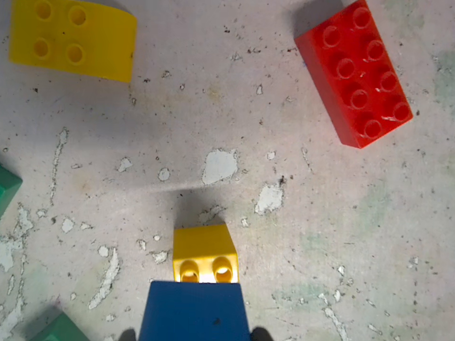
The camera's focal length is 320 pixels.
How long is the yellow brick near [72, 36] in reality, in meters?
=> 0.060 m
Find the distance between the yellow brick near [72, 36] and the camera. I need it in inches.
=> 6.1 in
